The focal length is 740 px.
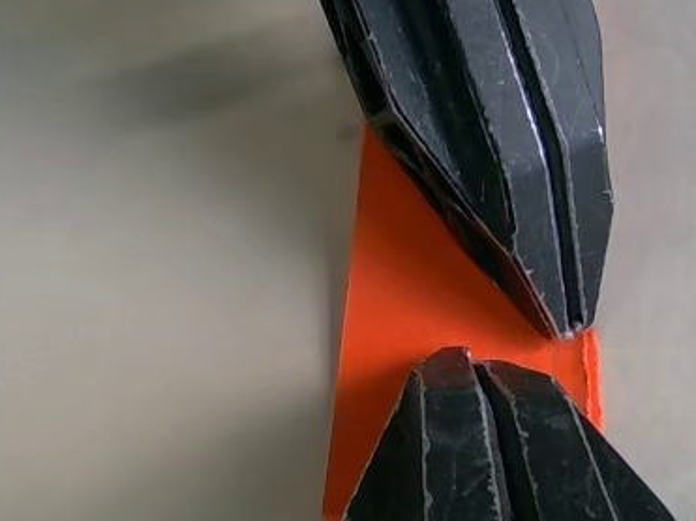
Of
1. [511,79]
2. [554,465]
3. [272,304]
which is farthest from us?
[272,304]

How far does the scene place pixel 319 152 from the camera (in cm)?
12.6

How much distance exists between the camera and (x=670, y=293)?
112 mm

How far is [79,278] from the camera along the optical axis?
12.1 centimetres

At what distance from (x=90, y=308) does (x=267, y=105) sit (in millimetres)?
45

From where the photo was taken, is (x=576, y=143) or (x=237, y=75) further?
(x=237, y=75)

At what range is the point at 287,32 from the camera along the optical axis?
136 millimetres

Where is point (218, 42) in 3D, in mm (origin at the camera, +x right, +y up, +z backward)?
(-23, 39, -136)

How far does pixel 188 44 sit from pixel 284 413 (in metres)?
0.07

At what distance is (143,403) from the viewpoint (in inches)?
4.38

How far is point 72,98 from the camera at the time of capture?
0.439 feet

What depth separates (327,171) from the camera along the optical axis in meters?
0.12

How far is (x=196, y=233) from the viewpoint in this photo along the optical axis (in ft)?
0.40

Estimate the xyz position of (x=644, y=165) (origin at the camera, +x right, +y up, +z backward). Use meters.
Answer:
(0.051, 0.016, -0.121)

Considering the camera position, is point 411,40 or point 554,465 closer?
point 554,465

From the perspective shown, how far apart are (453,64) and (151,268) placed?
5.8 cm

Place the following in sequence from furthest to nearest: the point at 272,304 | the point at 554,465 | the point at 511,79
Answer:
the point at 272,304 > the point at 511,79 > the point at 554,465

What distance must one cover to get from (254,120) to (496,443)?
77mm

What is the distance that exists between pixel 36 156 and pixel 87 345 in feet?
0.12

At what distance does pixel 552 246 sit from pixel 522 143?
0.050ft

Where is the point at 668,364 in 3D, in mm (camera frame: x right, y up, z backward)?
(49, -16, -107)

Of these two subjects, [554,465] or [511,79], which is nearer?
[554,465]

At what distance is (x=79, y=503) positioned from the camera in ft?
0.35
